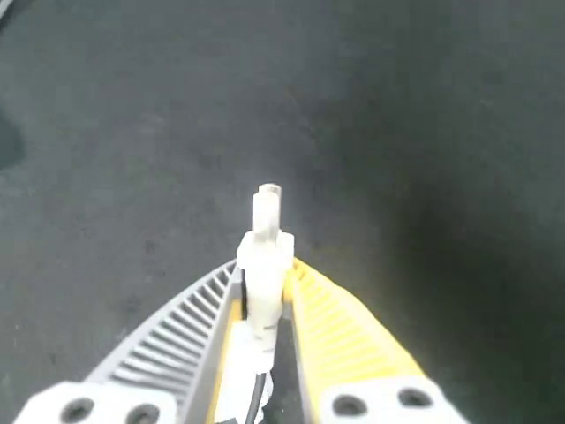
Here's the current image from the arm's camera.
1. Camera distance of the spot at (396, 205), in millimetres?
I'd say 181 millimetres.
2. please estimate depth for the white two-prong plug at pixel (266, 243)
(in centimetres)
Looks like 11.7 centimetres.
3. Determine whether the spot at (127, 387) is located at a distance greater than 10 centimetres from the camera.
nope
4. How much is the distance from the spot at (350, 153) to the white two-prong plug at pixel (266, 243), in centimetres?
~8.7 centimetres
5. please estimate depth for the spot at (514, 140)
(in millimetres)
176 millimetres from the camera.
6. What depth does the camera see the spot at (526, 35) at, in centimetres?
Somewhere near 17.8 centimetres.
